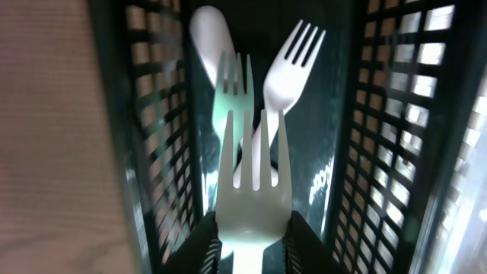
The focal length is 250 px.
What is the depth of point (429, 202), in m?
0.099
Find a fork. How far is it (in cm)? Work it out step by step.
Location: (253, 212)
Opposite edges: (217, 191), (290, 193)
Apparent size = sqrt((290 - 217)^2 + (193 - 191)^2) = 73 px
Actual size ≈ 2.6 cm
Distance from the camera = focal length * actual size / apparent size = 250 * 2.6 / 73 = 8.9 cm
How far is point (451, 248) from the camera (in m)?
0.210
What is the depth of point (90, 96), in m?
0.168
